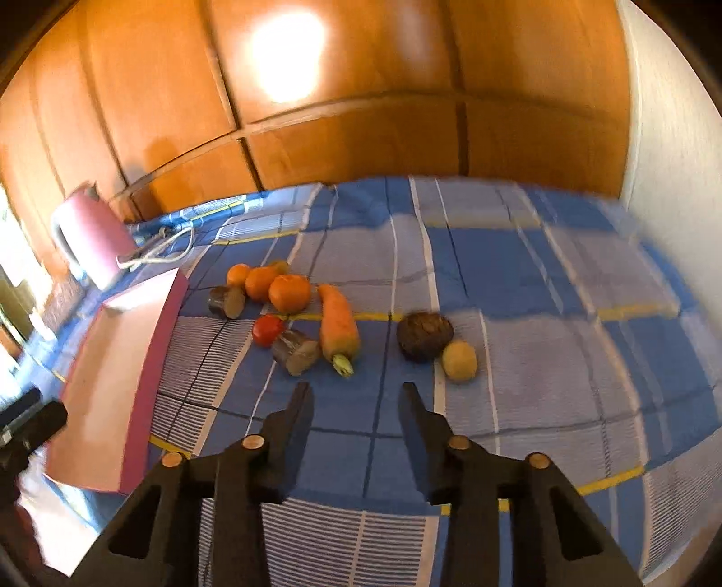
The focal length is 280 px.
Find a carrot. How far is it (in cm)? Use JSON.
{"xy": [339, 337], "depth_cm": 20.3}
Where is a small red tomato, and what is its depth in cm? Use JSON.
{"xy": [266, 327], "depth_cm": 23.6}
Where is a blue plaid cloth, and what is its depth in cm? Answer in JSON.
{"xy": [500, 251], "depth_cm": 27.8}
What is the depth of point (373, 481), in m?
0.148
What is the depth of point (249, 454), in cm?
7.0
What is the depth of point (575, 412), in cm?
14.2
